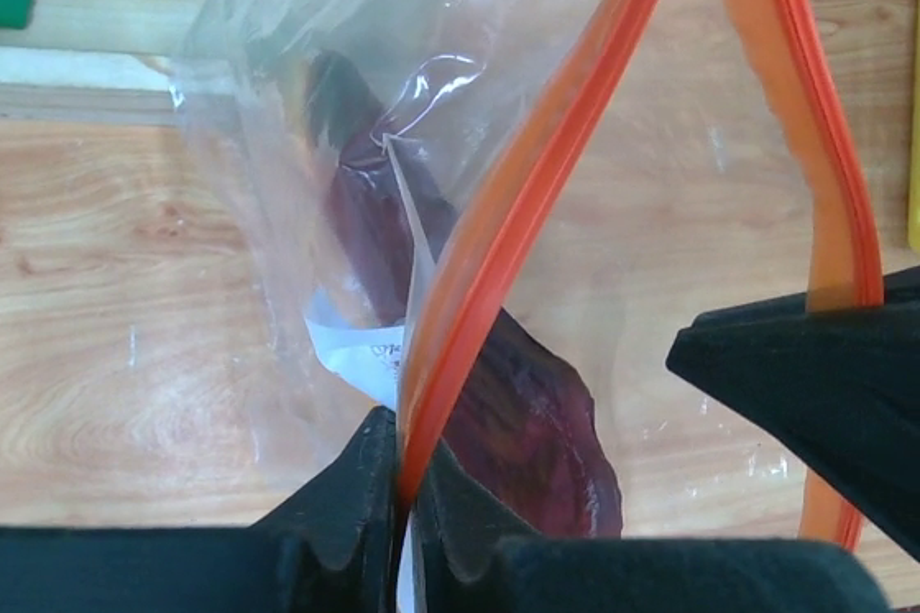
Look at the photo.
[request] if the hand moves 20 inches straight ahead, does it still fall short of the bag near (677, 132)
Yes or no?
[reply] no
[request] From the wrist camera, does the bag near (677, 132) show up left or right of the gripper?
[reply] right
